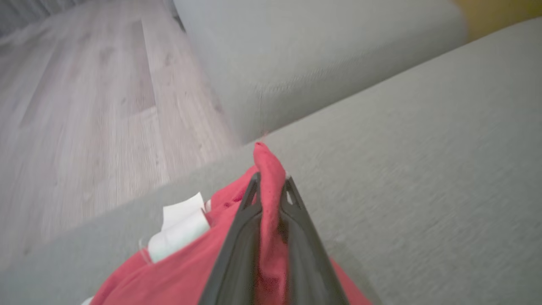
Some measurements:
closest to lens, the surface at x=178, y=36 or the surface at x=455, y=31: the surface at x=455, y=31
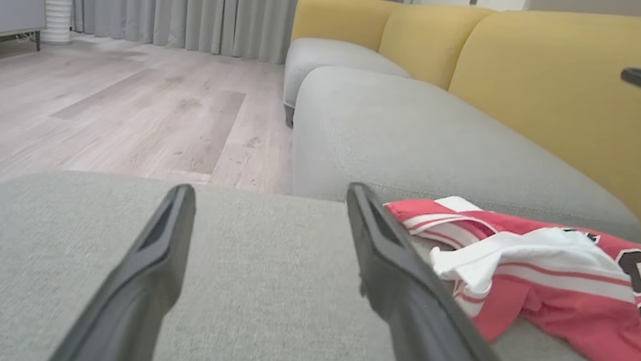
closest to lens, the surface at x=92, y=203 or the surface at x=377, y=79: the surface at x=92, y=203
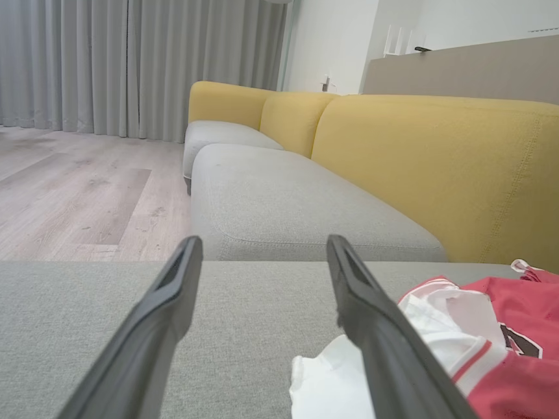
closest to lens, the surface at x=417, y=385 or the surface at x=175, y=20: the surface at x=417, y=385
